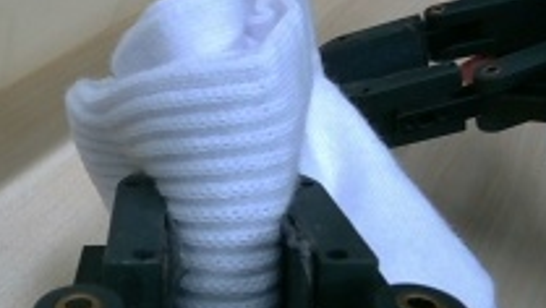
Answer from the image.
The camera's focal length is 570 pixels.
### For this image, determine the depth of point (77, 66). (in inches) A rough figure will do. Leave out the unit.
9

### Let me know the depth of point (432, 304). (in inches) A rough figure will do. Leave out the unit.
3

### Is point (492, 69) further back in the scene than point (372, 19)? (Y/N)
N

